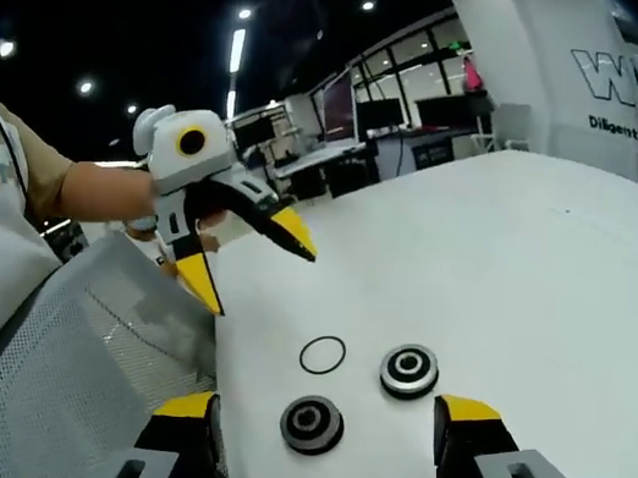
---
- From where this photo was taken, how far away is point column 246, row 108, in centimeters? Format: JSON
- {"answer_cm": 431}
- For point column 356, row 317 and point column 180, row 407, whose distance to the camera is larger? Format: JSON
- {"answer": "point column 356, row 317"}
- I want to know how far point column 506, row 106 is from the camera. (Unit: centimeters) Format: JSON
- {"answer_cm": 158}
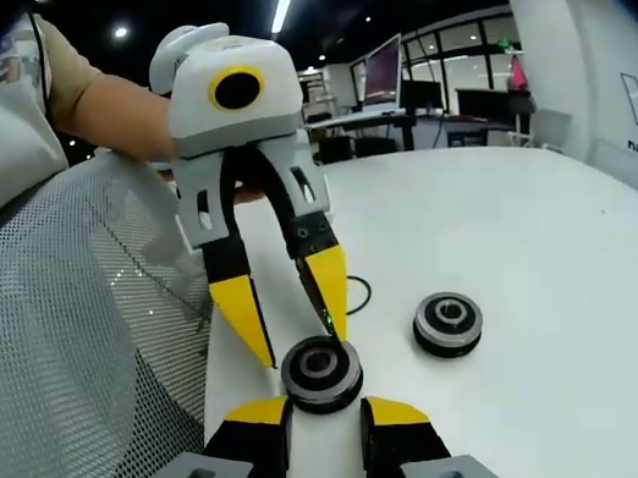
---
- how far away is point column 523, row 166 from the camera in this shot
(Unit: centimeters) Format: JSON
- {"answer_cm": 46}
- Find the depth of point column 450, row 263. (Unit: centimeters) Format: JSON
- {"answer_cm": 20}
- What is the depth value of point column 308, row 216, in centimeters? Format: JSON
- {"answer_cm": 14}
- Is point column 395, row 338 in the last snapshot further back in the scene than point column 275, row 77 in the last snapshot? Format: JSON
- {"answer": true}
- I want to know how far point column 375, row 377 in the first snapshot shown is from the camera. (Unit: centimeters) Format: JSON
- {"answer_cm": 18}
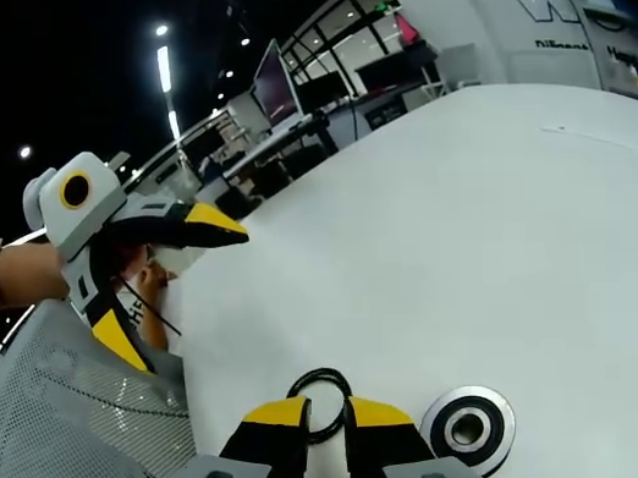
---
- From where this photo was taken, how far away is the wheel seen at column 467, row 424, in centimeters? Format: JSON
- {"answer_cm": 7}
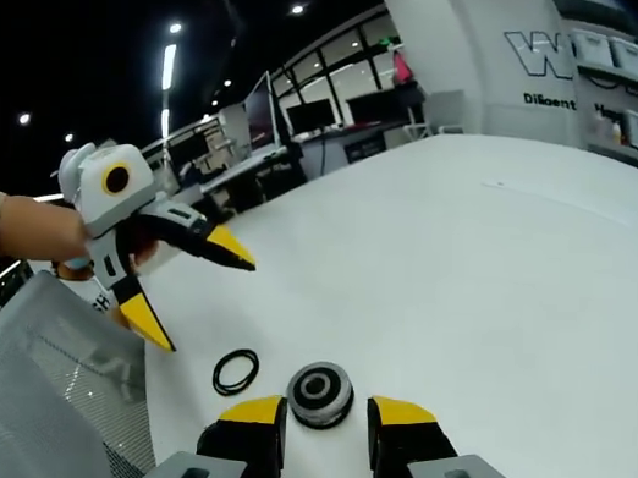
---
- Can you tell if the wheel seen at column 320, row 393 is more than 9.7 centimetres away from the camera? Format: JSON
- {"answer": true}
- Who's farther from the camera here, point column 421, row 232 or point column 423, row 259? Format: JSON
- {"answer": "point column 421, row 232"}
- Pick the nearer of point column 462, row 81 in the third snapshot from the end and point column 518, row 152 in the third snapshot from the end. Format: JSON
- {"answer": "point column 518, row 152 in the third snapshot from the end"}
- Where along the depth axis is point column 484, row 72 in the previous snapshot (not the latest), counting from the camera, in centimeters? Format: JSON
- {"answer_cm": 142}
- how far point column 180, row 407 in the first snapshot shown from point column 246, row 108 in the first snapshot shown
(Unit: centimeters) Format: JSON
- {"answer_cm": 512}
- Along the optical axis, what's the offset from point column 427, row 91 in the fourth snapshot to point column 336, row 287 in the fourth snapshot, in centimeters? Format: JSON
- {"answer_cm": -168}
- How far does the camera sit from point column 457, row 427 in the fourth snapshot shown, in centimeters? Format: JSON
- {"answer_cm": 10}
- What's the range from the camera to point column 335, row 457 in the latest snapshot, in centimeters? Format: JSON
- {"answer_cm": 11}
